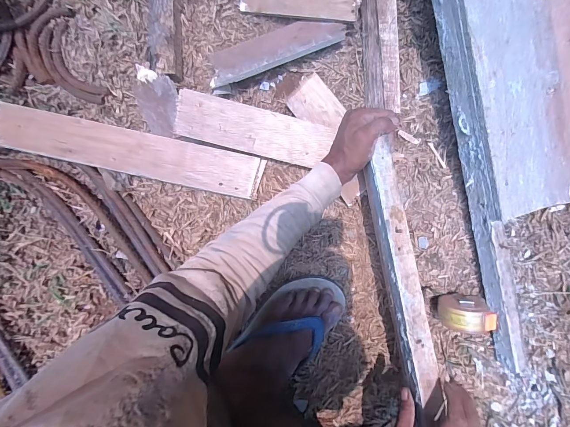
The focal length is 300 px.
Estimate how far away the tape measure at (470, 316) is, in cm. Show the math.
Edges: (436, 309), (497, 318)
Physical size ≈ 10.0 cm
Size in the image = sqrt((497 - 436)^2 + (318 - 309)^2) = 62 px
Depth = focal length * physical size / size in the image = 300 * 10.0 / 62 = 48.4 cm
